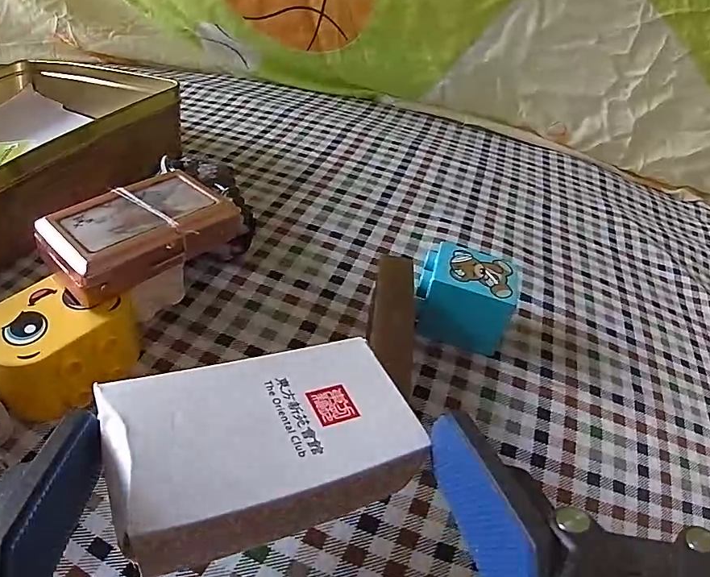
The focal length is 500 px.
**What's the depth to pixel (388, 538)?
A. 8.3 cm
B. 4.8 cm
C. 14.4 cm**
C

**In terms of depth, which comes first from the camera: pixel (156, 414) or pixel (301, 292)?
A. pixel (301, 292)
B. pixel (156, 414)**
B

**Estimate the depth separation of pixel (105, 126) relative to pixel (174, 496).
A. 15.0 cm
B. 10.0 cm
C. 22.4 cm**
A

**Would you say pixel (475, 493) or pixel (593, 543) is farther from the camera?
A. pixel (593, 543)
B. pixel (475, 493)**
B

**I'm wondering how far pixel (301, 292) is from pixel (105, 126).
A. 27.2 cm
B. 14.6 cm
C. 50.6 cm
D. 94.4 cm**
B

